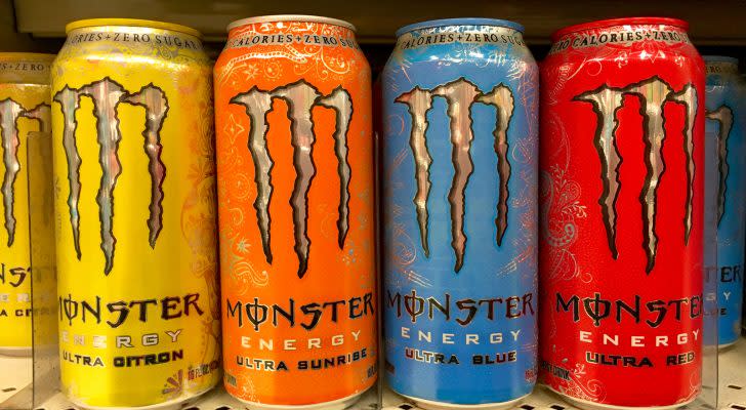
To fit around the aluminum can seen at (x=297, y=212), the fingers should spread 6.2 cm.
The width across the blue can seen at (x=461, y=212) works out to 6.1 cm.
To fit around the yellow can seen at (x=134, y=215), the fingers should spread 6.3 cm.
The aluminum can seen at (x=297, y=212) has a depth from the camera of 39.9 cm.
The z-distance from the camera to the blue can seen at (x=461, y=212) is 40.3 cm.
